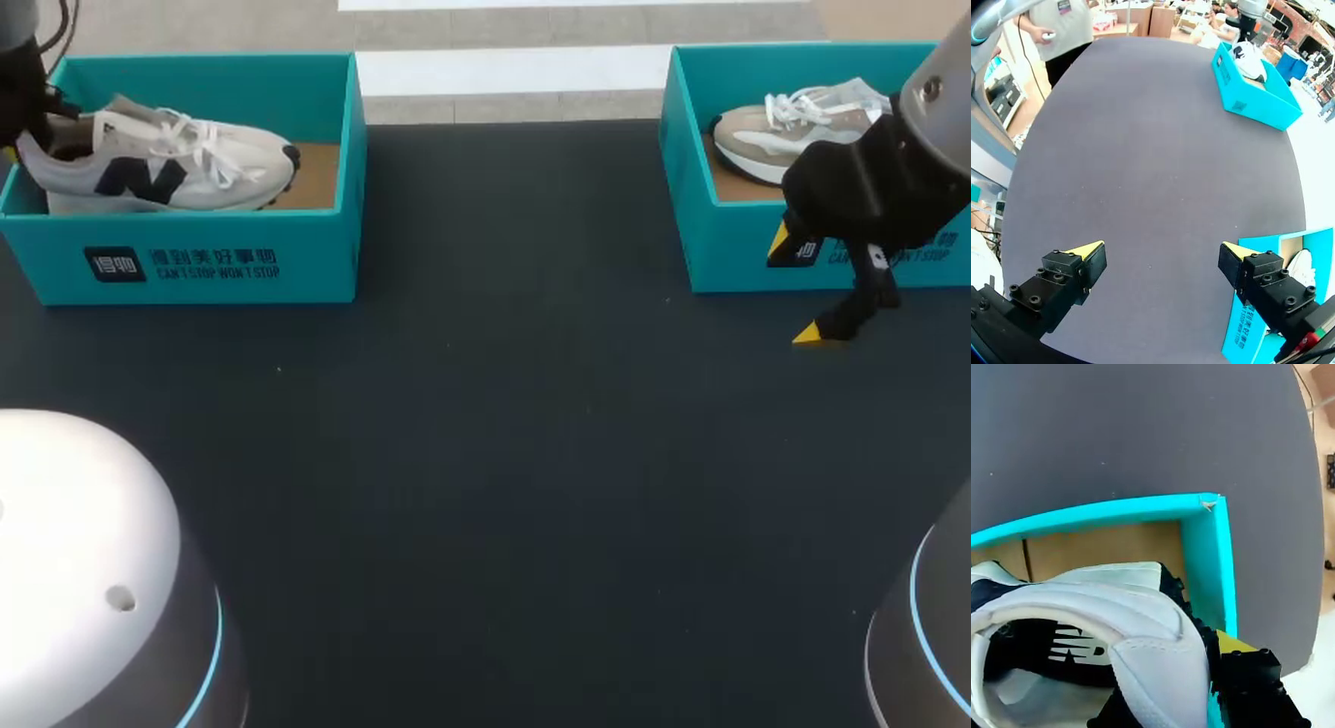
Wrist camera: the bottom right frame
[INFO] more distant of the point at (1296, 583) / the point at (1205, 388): The point at (1296, 583)
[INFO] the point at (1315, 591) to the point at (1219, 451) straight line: 279 millimeters
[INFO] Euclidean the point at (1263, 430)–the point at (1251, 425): 21 millimeters
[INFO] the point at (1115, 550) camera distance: 244 millimeters
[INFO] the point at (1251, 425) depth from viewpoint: 229 millimeters
